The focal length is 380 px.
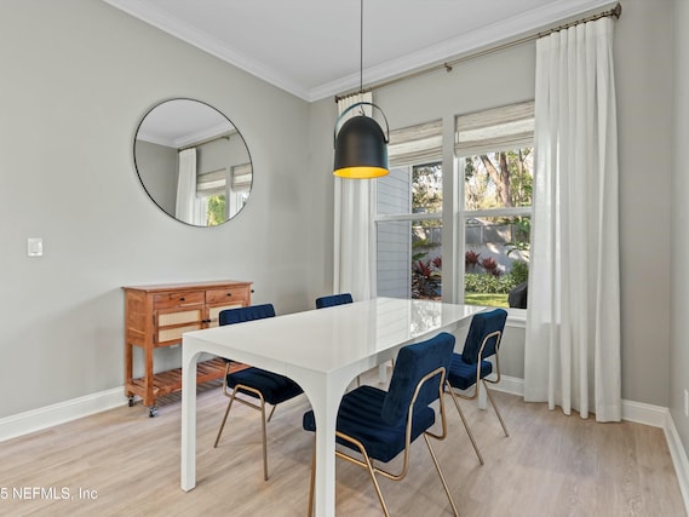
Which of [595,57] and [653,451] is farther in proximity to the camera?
[595,57]

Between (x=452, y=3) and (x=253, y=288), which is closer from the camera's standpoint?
(x=452, y=3)

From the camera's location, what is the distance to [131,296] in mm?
2700

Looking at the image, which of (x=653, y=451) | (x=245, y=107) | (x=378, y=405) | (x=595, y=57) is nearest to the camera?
(x=378, y=405)

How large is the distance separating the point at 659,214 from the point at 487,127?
1366 millimetres

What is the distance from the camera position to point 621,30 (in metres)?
2.49

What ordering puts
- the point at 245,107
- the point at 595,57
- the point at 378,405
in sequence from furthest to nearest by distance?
the point at 245,107
the point at 595,57
the point at 378,405

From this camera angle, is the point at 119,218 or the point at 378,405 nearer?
the point at 378,405

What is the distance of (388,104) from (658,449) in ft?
10.8

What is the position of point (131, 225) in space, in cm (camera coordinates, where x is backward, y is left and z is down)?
(-280, 157, -24)

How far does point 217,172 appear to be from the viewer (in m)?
3.34

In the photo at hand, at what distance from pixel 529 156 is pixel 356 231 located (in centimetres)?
167

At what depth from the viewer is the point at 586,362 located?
8.32 feet

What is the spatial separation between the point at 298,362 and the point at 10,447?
204 cm

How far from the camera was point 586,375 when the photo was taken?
2.53 m

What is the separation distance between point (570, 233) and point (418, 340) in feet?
5.23

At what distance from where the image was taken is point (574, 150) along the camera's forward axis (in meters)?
2.59

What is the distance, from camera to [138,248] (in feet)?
9.32

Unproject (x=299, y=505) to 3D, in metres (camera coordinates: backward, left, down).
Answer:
(-1.67, 0.20, 1.09)

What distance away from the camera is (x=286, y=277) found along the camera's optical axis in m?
4.02

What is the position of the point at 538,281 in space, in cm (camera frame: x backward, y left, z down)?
(-274, -143, 17)

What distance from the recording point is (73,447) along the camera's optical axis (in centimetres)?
217

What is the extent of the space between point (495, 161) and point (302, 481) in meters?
2.77
